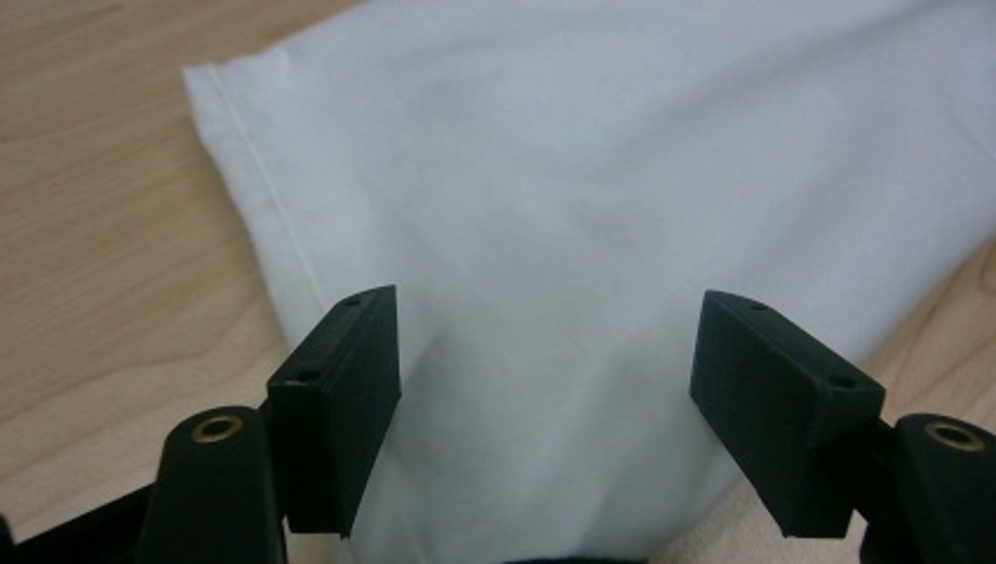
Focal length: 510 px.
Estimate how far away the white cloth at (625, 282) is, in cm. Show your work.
Real span: about 16.0 cm
Endpoints: (268, 282), (933, 282)
Span in the image = 933 - 268 = 665 px
Distance = focal length * real span / span in the image = 510 * 16.0 / 665 = 12.3 cm
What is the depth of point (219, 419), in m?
0.07
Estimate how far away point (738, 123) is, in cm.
14.8
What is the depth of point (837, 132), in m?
0.14
